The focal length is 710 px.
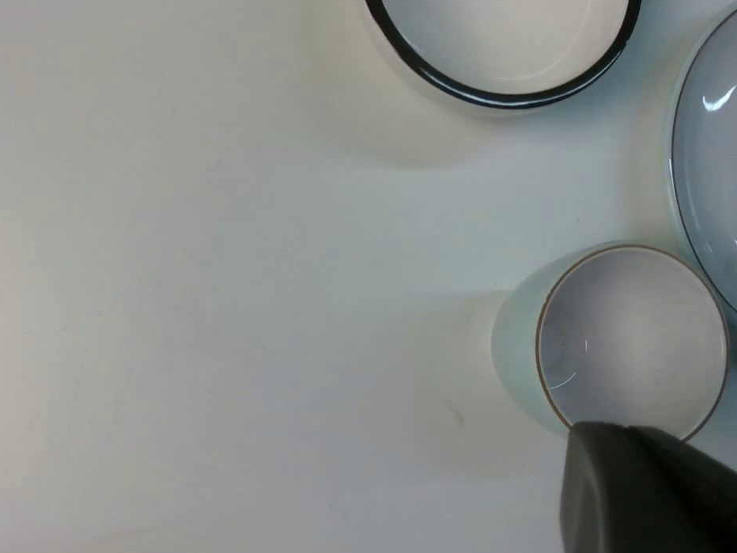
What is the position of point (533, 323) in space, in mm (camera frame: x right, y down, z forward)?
(56, 16, 244)

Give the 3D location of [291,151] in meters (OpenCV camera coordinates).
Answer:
(-0.033, -0.053, 0.304)

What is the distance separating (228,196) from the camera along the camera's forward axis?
11.69 inches

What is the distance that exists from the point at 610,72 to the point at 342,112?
0.420 feet

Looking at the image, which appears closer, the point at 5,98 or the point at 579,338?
the point at 5,98

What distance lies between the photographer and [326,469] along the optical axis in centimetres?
29.4

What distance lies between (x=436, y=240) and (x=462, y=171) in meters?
0.034

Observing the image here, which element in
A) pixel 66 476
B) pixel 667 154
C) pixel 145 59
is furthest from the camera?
pixel 667 154

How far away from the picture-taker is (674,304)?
0.266m

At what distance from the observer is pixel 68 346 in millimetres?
279

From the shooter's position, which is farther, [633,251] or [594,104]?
[594,104]

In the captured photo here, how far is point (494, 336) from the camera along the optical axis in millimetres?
306

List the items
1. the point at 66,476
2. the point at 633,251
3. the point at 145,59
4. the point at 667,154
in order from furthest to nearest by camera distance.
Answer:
the point at 667,154, the point at 145,59, the point at 66,476, the point at 633,251

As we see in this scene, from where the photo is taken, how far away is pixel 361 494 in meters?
0.297

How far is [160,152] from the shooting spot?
0.293 m

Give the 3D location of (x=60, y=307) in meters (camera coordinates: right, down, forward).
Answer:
(-0.121, 0.012, 0.280)

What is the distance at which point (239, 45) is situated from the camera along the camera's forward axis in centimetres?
30.3

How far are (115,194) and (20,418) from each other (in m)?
0.095

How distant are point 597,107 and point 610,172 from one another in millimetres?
31

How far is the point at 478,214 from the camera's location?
0.318m

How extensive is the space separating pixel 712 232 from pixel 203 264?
0.227m

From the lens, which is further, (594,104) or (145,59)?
(594,104)

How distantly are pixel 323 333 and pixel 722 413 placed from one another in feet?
0.618
